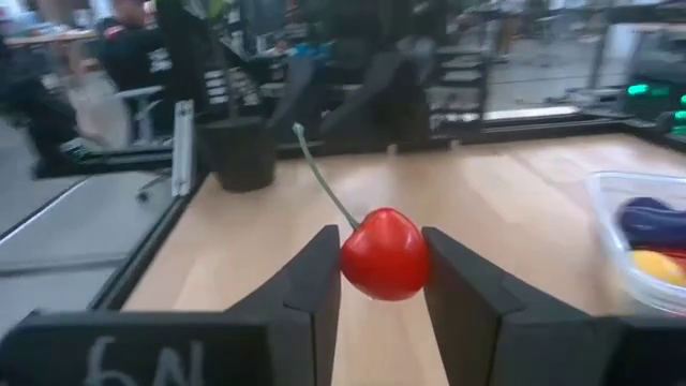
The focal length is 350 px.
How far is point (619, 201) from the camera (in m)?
0.31
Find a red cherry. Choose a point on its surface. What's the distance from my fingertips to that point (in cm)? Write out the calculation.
Where the fingertips would meet: at (375, 250), depth ≈ 10.9 cm
Red cherry: at (384, 251), depth ≈ 9.1 cm
Forward = object depth − fingertip depth = 9.1 − 10.9 = -1.8 cm
Right of the fingertips ≈ 0.1 cm
Down from the fingertips ≈ -0.3 cm
Distance = √(forward² + right² + down²) = √((-1.8)² + 0.1² + (-0.3)²) = 1.8 cm
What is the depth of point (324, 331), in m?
0.07
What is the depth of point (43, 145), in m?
0.56
